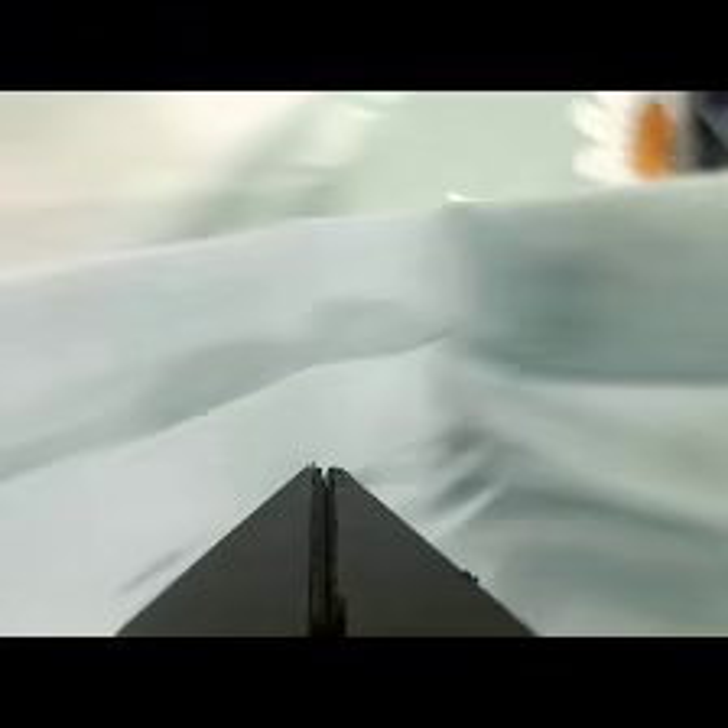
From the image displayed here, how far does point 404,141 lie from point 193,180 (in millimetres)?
86

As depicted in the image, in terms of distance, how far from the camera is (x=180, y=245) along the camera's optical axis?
236 millimetres

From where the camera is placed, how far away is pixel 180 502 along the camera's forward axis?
255 millimetres

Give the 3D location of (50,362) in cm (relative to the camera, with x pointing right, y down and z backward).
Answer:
(-8.1, -0.4, -21.8)

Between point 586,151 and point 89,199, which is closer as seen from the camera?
point 89,199

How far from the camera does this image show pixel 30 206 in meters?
0.211

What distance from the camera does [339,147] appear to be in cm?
26.5

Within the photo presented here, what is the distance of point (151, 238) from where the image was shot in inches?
9.17

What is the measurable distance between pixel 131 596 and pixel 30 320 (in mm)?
96

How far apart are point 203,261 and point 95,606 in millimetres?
113

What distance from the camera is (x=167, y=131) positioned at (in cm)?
22.8

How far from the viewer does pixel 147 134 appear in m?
0.226

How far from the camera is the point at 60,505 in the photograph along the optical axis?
230 millimetres

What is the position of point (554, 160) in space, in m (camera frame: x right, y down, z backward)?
(0.094, -0.094, -0.341)

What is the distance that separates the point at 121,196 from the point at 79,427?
6.8 centimetres

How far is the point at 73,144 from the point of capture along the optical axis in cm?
21.4

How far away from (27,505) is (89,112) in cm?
11.2

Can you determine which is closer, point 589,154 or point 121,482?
point 121,482

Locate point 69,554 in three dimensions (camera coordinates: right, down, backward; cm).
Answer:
(-8.1, 5.4, -23.5)

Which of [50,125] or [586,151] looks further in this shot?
[586,151]

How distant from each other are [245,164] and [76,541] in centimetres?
12.7
